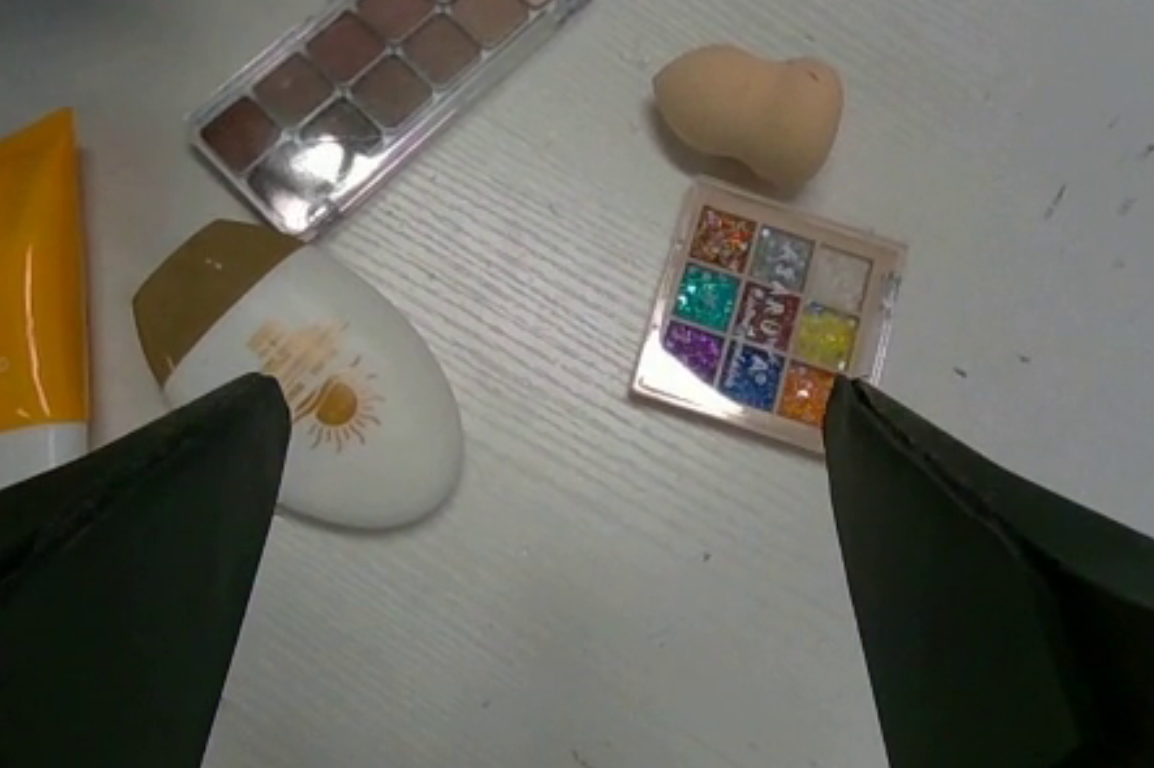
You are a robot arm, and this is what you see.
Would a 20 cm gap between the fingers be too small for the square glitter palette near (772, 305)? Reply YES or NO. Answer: NO.
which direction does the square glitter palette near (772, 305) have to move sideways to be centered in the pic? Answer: Left.
